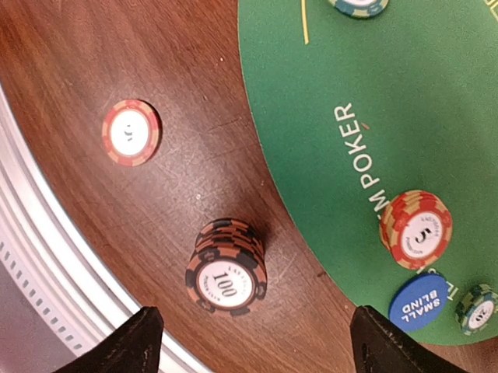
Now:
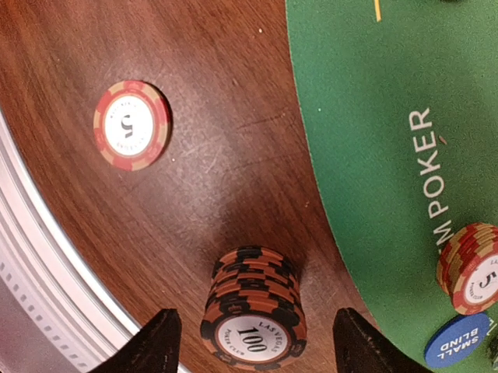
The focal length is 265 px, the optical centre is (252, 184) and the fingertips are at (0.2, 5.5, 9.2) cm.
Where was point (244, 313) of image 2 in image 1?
[216, 259]
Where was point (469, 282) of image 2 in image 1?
[404, 236]
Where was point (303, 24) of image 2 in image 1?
[251, 52]
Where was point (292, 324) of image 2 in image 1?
[253, 267]
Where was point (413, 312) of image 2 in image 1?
[367, 273]
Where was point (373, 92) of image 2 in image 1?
[304, 95]
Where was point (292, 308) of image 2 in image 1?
[252, 255]
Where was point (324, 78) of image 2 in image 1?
[267, 89]
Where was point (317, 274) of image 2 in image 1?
[278, 240]
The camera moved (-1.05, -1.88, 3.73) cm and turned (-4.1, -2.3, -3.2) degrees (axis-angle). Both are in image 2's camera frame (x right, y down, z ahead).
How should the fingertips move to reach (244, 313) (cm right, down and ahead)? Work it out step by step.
Same point in image 1: (216, 259)
Lens distortion: too large to triangulate
Depth by eye: about 8.1 cm
Right of the camera: about -0.3 cm
Down from the camera: about 4.3 cm
Offset = (right, down, depth) - fingertips = (-0.3, 4.3, 8.1) - (0.2, 5.5, 9.2) = (-0.5, -1.2, -1.1) cm
Between the fingers? maybe
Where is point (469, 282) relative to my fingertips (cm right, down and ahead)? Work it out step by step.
Same point in image 1: (404, 236)
Lens distortion: too large to triangulate
Depth by eye: about 8.1 cm
Right of the camera: about 9.3 cm
Down from the camera: about 4.2 cm
Offset = (right, down, depth) - fingertips = (9.3, 4.2, 8.1) - (0.2, 5.5, 9.2) = (9.1, -1.3, -1.1) cm
Between the fingers? no
